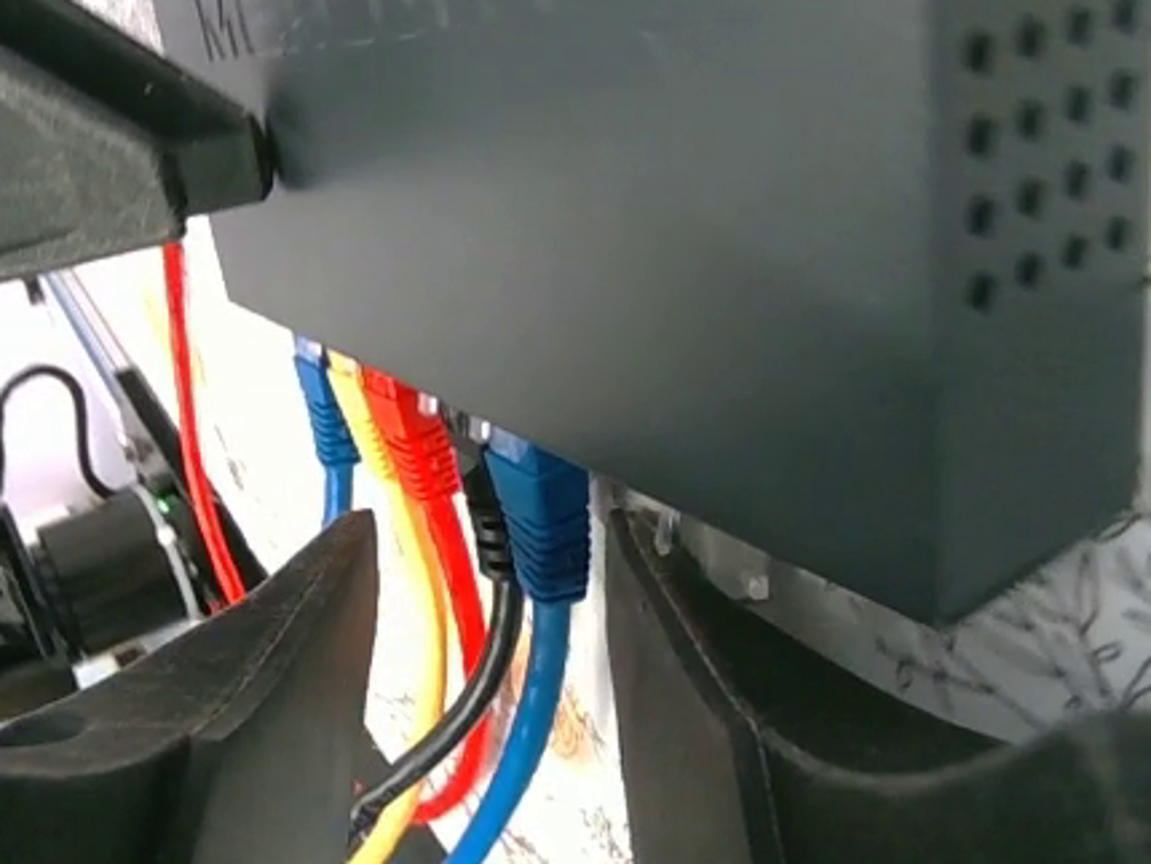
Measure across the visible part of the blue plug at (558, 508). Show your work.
Physical size ≈ 1.2 cm
Opposite edges: (507, 523), (590, 500)
Size in the image = √((590 − 507)² + (523 − 500)²) = 86 px
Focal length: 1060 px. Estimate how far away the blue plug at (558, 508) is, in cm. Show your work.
Distance = focal length × physical size ÷ size in the image = 1060 × 1.2 ÷ 86 = 14.8 cm
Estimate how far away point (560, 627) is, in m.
0.156
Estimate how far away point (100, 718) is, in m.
0.076
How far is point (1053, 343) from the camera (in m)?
0.073
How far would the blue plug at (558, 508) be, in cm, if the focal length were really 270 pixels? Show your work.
Distance = focal length × physical size ÷ size in the image = 270 × 1.2 ÷ 86 = 3.8 cm
